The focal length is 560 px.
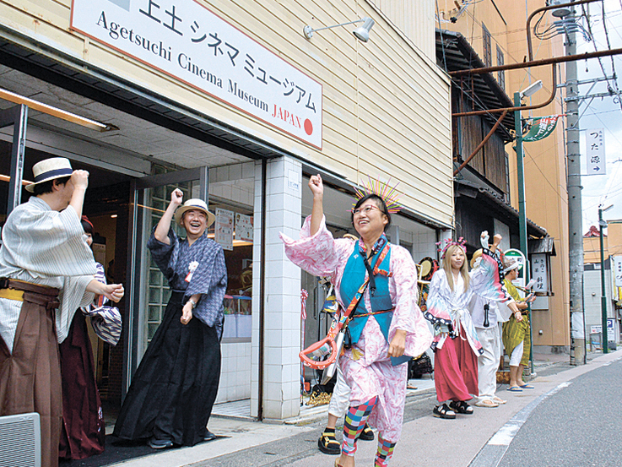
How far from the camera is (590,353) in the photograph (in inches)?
854

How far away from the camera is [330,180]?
7.14 m

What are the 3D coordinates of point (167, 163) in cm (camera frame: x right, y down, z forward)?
(-163, -80, 638)

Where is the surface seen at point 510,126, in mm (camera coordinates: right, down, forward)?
(6033, -3245, 16937)

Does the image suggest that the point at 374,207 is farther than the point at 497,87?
No

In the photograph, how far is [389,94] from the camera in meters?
8.92

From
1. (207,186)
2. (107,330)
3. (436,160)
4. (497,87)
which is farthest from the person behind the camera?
(497,87)

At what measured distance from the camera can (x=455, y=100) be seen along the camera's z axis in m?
13.3

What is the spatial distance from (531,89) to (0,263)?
1264 cm

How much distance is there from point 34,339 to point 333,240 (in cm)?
183

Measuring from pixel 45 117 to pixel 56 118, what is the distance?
93mm

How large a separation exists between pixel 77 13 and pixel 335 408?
10.5 feet

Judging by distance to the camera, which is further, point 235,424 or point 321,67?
point 321,67

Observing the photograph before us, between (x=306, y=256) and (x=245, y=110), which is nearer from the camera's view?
(x=306, y=256)

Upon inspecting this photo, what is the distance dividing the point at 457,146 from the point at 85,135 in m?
8.97

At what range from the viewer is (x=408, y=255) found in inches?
141

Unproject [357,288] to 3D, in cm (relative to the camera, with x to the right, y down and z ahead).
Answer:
(29, 35, 351)

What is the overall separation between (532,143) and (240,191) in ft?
63.0

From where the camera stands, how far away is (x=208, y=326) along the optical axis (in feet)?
15.1

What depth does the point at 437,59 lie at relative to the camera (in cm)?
1318

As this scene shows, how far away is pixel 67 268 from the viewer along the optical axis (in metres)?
3.21

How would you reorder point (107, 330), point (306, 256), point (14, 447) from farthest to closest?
point (107, 330)
point (306, 256)
point (14, 447)

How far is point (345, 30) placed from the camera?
7636 mm
